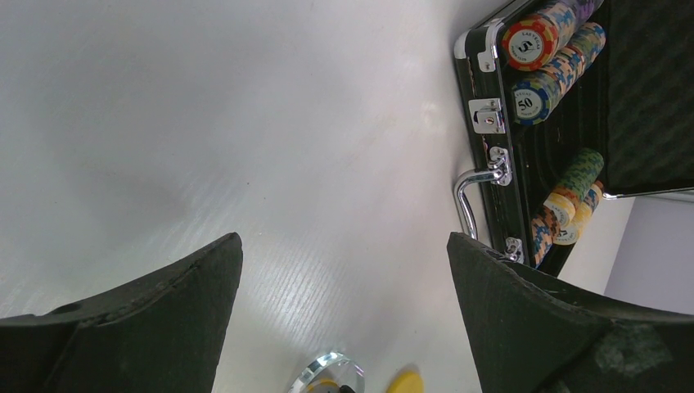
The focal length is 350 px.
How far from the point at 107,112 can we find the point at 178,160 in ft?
0.099

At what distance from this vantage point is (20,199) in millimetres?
119

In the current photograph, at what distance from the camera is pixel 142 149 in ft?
0.460

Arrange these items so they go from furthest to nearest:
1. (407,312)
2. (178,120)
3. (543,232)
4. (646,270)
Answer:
(646,270) > (543,232) > (407,312) > (178,120)

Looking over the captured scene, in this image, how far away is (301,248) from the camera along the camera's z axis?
201mm

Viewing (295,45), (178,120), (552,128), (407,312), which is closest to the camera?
(178,120)

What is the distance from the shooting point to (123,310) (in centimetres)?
7.2

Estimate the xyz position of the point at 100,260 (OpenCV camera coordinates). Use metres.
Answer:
(-0.098, 0.025, 0.137)

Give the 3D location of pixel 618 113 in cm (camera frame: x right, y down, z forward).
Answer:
(32.0, -10.0, 41.4)

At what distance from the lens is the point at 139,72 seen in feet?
0.443

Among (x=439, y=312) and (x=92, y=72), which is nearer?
(x=92, y=72)

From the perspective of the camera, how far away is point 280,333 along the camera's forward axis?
202 mm

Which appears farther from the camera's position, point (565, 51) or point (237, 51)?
point (565, 51)

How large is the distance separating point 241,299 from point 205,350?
0.072 meters

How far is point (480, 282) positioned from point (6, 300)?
0.162 metres

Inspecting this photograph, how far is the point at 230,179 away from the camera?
167 millimetres

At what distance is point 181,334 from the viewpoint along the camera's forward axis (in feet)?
0.310

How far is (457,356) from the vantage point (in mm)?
356

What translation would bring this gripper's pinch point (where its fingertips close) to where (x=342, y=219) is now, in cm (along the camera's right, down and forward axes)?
(-0.2, -0.5, 6.8)

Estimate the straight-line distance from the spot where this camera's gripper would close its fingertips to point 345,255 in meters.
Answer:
0.078

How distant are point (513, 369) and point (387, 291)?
0.561ft

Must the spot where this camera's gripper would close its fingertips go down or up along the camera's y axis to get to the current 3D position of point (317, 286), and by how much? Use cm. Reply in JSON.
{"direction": "down", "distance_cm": 3.6}

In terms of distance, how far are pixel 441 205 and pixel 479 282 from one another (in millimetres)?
177

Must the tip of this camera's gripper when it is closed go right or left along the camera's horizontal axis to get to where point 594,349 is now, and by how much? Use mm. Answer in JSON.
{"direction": "right", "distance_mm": 45}

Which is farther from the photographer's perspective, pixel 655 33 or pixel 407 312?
pixel 655 33

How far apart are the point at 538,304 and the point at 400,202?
0.175 meters

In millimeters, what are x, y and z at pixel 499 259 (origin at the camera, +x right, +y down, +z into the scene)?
(46, 19, 108)
